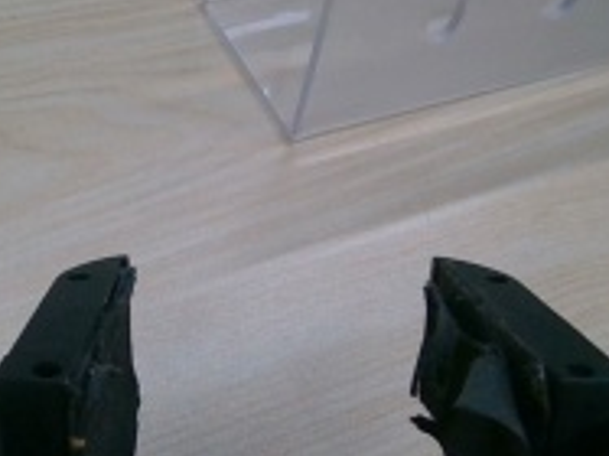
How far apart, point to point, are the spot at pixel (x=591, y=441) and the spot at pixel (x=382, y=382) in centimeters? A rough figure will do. My estimate is 8 centimeters.
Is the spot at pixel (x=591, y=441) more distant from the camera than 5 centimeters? Yes.
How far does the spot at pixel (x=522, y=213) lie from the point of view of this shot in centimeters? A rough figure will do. 20 centimeters or so.
